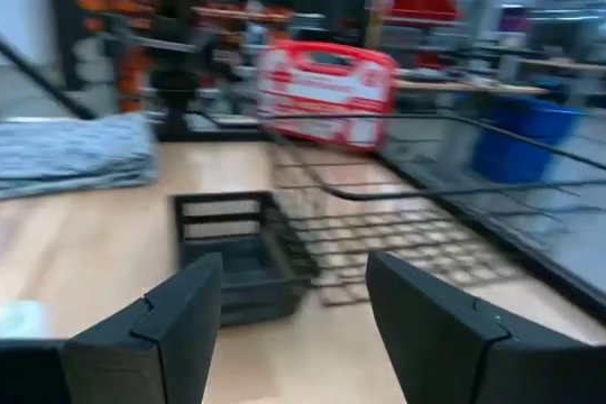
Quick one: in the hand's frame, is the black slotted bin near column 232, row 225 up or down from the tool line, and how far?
0.108 meters down.
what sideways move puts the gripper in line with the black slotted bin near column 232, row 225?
0.040 meters left.
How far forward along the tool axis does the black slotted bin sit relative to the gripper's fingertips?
0.282 meters.
